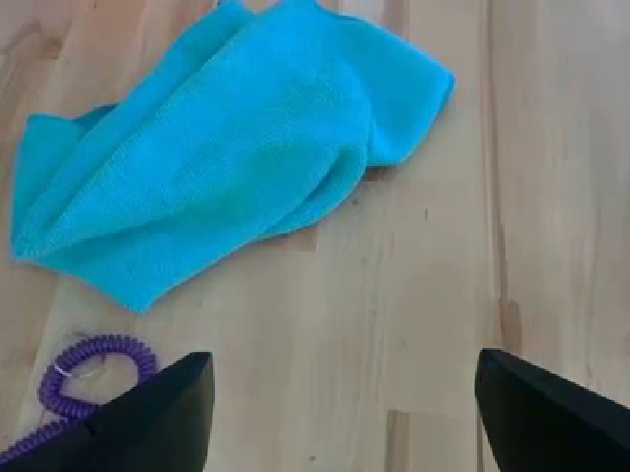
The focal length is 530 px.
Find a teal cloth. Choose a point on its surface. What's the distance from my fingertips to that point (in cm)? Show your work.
Where the fingertips would meet: at (358, 379), depth ≈ 10.9 cm
Teal cloth: at (288, 96), depth ≈ 27.3 cm
Ahead = object depth - fingertip depth = 27.3 - 10.9 = 16.4 cm
Right of the fingertips ≈ -2.0 cm
Down from the fingertips ≈ -11.8 cm
Distance = √(ahead² + right² + down²) = √(16.4² + (-2.0)² + (-11.8)²) = 20.3 cm
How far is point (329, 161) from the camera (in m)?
0.264
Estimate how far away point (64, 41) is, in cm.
34.1
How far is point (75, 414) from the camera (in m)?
0.251
